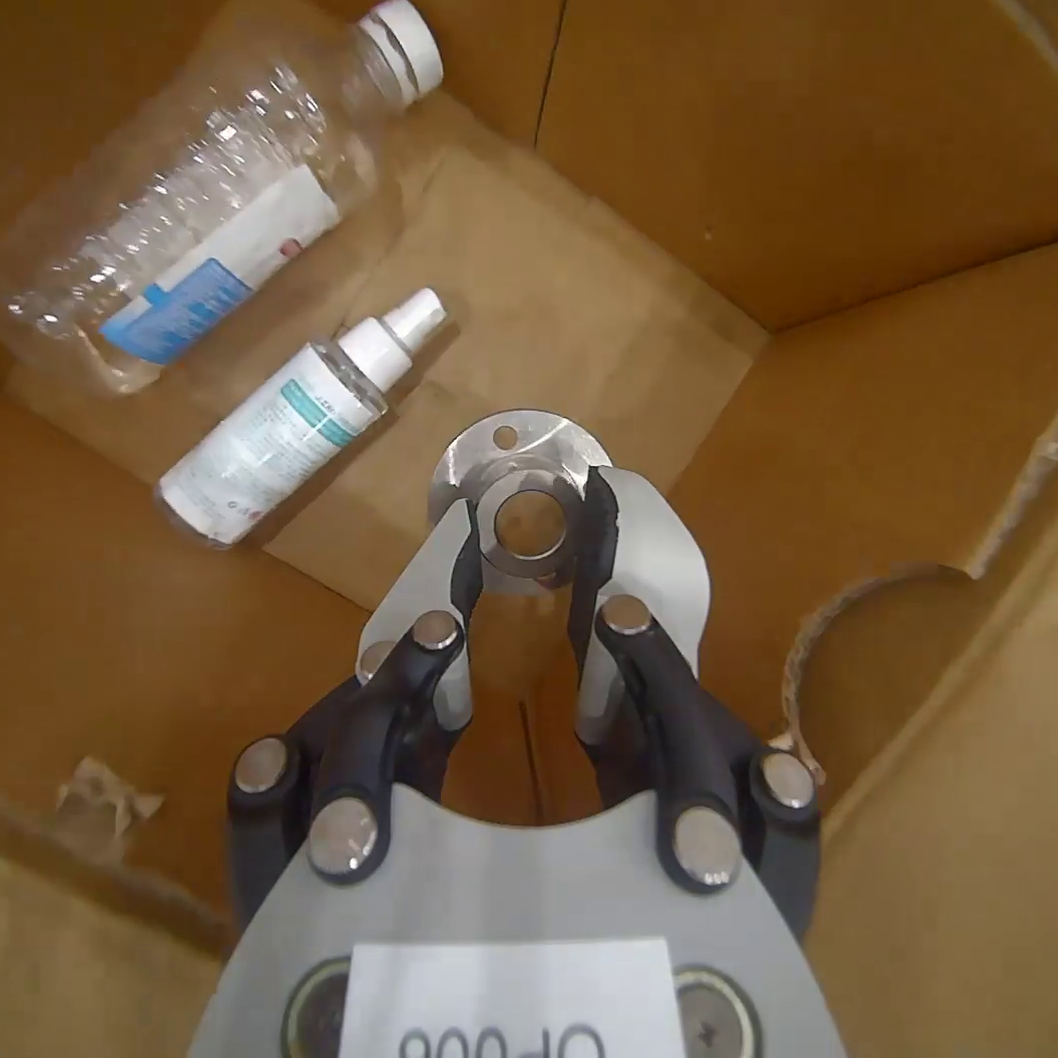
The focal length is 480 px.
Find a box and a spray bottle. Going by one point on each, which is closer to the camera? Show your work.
Box: at (913, 300), depth ≈ 14.5 cm
Spray bottle: at (282, 429), depth ≈ 18.9 cm
Compare the depths: 14.5 < 18.9
Answer: box
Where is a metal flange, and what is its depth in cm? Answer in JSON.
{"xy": [553, 445], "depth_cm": 13.3}
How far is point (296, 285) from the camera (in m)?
0.211
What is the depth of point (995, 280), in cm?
11.7
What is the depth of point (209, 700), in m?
0.140
